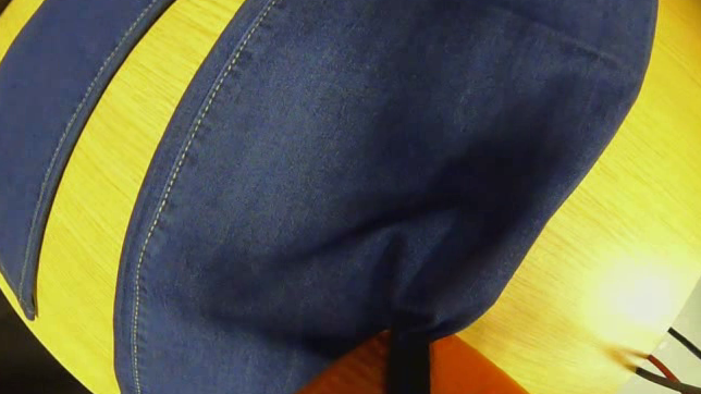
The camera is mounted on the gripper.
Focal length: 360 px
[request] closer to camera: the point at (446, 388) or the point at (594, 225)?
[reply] The point at (446, 388)
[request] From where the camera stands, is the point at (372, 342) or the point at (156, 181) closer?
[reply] The point at (372, 342)
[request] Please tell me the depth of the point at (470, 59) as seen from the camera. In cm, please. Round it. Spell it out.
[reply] Twelve centimetres
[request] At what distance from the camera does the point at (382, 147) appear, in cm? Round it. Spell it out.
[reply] Thirteen centimetres
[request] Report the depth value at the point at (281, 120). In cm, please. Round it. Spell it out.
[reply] Thirteen centimetres
